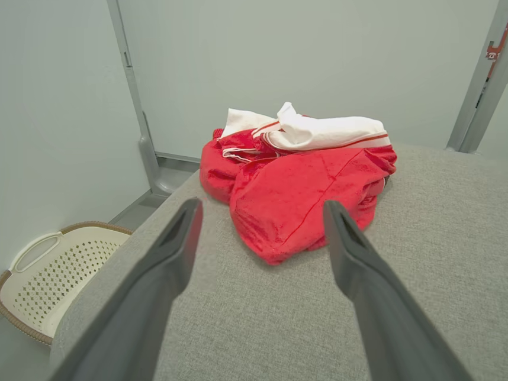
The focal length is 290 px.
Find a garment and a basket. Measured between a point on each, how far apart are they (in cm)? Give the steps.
Garment: pixel (298, 187), depth ≈ 31.2 cm
Basket: pixel (52, 274), depth ≈ 61.3 cm
Gap across the image ≈ 51.6 cm
Depth gap = 61.3 − 31.2 = 30.1 cm
Total distance = √(gap across the image² + depth gap²) = √(51.6² + 30.1²) = 59.7 cm
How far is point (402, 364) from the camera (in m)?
0.056
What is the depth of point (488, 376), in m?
0.199
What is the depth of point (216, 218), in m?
0.342
